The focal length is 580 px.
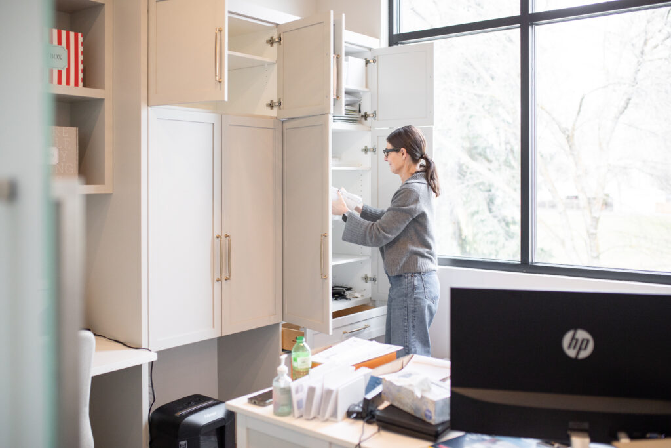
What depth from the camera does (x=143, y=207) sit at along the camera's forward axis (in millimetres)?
2607

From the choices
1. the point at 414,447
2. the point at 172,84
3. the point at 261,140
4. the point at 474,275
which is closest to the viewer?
the point at 414,447

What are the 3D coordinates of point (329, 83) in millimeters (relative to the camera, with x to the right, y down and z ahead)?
(-27, -691, 2836)

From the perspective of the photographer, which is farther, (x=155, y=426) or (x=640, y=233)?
(x=640, y=233)

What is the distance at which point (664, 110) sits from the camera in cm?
315

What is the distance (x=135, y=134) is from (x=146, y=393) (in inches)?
46.6

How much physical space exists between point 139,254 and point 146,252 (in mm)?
32

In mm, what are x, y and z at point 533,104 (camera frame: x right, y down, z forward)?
(1226, -740, 3574)

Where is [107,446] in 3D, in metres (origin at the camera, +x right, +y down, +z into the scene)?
(-1.10, 1.08, 2.79)

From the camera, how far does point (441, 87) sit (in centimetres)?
396

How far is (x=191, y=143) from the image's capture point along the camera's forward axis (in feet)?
9.20

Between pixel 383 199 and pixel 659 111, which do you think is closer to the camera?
pixel 659 111

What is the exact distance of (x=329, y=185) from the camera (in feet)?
9.75

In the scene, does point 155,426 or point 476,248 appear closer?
point 155,426

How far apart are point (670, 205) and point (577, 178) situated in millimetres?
514

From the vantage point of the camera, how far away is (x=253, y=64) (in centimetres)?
323

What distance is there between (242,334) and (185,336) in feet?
2.09

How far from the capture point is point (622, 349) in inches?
49.4

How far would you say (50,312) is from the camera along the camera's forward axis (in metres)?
0.65

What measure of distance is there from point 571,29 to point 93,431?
3.47 meters

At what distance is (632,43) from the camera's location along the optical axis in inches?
128

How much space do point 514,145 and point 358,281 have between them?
52.7 inches

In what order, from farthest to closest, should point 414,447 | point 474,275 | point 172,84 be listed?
point 474,275 > point 172,84 > point 414,447
